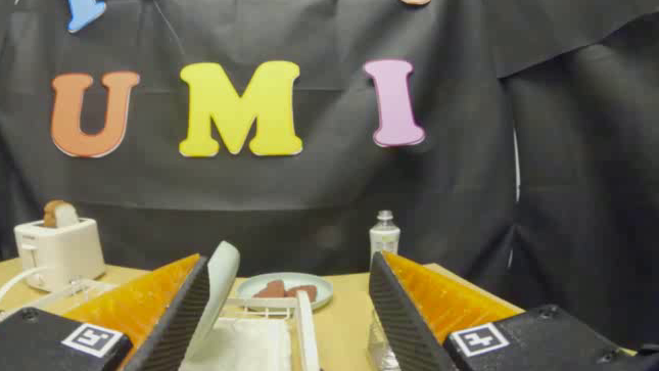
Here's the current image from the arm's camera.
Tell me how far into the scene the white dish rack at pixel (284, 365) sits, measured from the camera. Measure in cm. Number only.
37.1
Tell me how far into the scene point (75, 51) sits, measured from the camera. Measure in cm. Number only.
73.6
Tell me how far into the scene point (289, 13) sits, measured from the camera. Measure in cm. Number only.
88.9
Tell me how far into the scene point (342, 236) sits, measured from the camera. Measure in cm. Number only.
91.9
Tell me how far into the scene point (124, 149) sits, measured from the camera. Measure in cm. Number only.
80.4
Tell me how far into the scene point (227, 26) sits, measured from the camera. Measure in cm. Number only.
85.0
